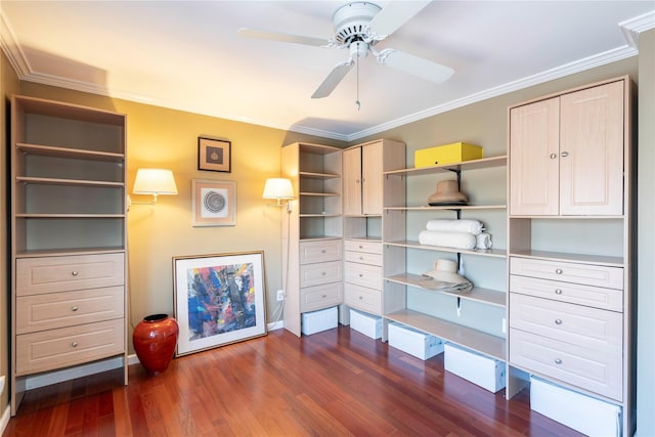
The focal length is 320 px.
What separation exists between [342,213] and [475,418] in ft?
7.69

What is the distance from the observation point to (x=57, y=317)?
2.26 meters

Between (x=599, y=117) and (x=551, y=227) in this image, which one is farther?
(x=551, y=227)

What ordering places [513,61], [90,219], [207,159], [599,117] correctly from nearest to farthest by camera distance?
[599,117]
[513,61]
[90,219]
[207,159]

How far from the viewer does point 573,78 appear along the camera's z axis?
234cm

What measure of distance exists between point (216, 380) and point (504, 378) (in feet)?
7.58

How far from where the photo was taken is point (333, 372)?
9.02 ft

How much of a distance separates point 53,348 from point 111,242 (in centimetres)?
88

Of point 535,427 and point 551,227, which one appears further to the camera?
point 551,227

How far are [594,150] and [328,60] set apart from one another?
1.79 m

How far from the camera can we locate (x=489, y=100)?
9.20ft

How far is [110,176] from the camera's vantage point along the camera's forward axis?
9.00 ft

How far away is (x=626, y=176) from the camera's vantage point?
1796 mm

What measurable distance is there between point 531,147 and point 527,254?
2.50 feet

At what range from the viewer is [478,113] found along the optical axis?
289 cm

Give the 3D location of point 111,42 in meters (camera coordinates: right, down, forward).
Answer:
(-1.37, -1.11, 1.99)

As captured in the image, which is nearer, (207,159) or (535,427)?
(535,427)

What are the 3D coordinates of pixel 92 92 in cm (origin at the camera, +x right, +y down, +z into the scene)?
(-199, -106, 266)

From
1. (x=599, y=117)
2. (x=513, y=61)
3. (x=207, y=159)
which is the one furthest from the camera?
(x=207, y=159)

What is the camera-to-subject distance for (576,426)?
1986 mm

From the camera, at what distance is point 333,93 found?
2.85 meters

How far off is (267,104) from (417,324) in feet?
8.55

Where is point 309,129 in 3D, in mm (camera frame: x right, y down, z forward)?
(-225, -1118, 3955)
